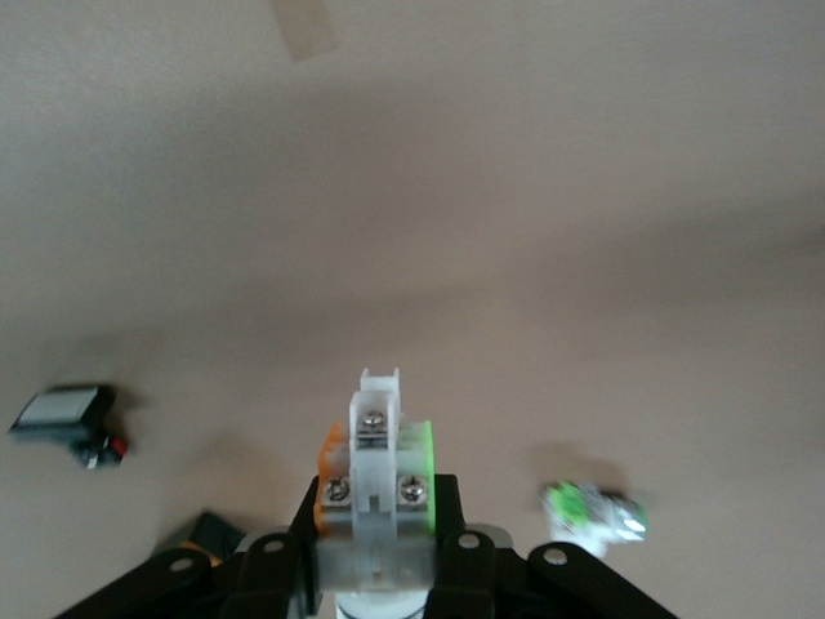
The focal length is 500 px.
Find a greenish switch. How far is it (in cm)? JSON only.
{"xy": [593, 510], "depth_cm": 33.7}
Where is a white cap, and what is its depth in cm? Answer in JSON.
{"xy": [583, 533], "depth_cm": 32.9}
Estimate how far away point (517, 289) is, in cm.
28.3
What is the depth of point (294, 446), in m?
0.35
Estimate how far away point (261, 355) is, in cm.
31.1
